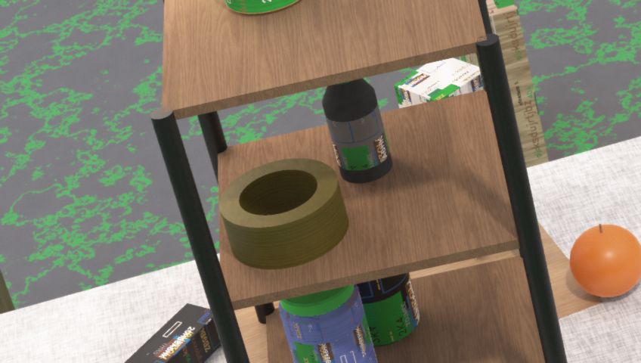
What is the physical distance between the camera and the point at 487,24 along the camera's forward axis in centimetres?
220.8

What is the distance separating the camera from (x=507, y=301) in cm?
229.8

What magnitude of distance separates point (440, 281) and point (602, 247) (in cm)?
19.8

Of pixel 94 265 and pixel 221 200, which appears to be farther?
pixel 94 265

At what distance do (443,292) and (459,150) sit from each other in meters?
0.225

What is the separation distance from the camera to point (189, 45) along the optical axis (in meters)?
2.024

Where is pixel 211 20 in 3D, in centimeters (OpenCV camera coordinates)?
(-10.1, -15.0, 205.7)

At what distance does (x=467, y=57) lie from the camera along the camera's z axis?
4.134m

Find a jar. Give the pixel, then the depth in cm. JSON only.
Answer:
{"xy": [328, 327], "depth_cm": 213.3}

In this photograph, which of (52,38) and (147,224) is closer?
(147,224)

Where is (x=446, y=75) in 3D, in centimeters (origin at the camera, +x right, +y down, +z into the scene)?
(13.2, -11.1, 232.9)

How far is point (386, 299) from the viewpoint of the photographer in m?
2.246

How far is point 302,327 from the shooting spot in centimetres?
213.7

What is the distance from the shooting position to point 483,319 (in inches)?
89.79

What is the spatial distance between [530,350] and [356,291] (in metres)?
0.196

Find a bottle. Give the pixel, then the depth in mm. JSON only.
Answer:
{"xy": [357, 131], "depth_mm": 2125}

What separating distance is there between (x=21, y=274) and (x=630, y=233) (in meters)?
2.206

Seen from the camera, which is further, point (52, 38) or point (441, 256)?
point (52, 38)

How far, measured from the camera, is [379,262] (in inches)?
80.08
